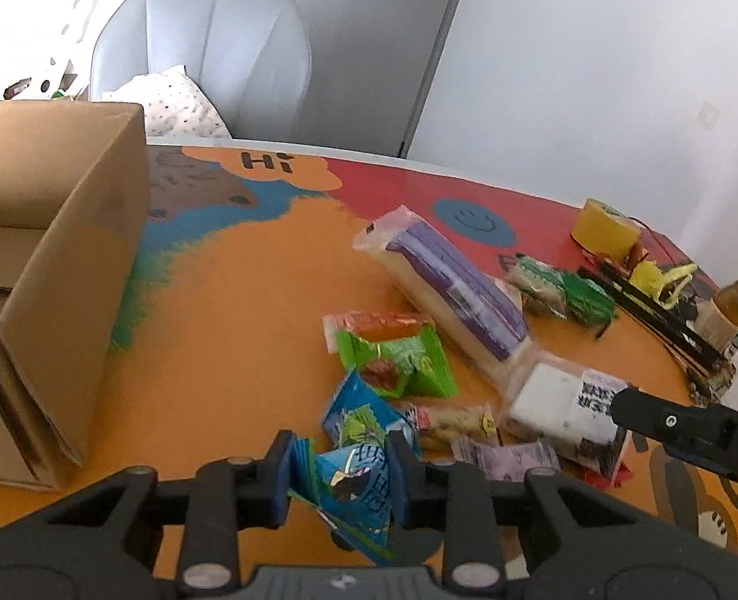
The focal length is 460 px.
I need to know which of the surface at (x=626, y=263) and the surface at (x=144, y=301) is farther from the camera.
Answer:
the surface at (x=626, y=263)
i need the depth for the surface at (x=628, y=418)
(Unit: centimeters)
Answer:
18.0 cm
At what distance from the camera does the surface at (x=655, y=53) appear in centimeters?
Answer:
77.9 cm
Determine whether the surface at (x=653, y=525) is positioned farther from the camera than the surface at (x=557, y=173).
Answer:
no
